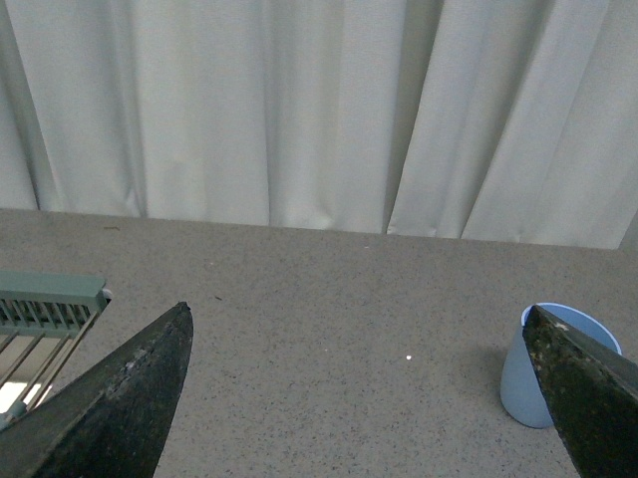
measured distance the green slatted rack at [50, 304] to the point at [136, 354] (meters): 0.518
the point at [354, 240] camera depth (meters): 0.641
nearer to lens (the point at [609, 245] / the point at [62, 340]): point at [62, 340]
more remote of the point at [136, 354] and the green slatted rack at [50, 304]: green slatted rack at [50, 304]
